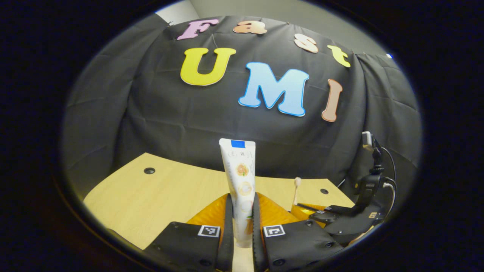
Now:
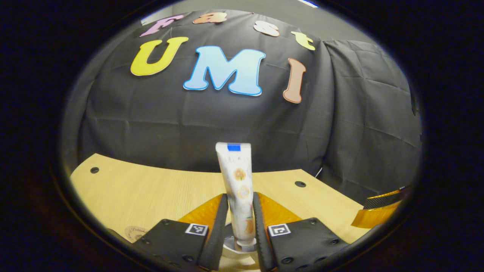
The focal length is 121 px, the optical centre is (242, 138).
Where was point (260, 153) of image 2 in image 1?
[298, 164]
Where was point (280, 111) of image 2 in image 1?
[318, 129]
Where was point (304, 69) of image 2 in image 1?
[341, 88]
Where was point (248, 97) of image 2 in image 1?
[294, 117]
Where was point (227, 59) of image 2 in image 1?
[277, 79]
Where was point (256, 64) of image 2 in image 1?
[301, 86]
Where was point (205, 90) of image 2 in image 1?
[258, 108]
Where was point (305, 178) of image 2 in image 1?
[329, 187]
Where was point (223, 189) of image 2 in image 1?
[267, 191]
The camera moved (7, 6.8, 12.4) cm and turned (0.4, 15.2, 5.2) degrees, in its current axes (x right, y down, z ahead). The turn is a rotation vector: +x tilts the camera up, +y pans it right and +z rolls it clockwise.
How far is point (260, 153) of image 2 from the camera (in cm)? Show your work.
Same point in image 1: (298, 164)
Lens distortion: too large to triangulate
Depth ≈ 61.3 cm
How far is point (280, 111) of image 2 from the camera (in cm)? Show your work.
Same point in image 1: (318, 129)
Lens distortion: too large to triangulate
Depth ≈ 58.7 cm
